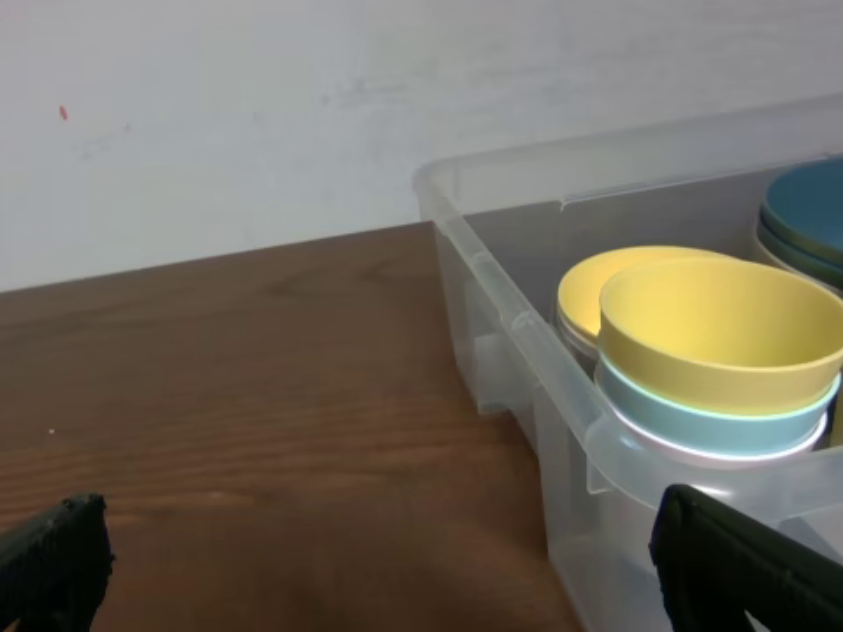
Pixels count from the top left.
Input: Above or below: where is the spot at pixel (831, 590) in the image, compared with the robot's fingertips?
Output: below
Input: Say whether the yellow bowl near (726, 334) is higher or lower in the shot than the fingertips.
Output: higher
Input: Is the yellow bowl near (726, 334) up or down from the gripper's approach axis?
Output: down
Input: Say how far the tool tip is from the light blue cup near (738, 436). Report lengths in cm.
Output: 14.5 cm
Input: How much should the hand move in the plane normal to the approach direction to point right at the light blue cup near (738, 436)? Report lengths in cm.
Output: right 11.8 cm and down 4.0 cm
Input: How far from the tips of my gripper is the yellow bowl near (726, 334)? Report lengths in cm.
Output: 17.9 cm
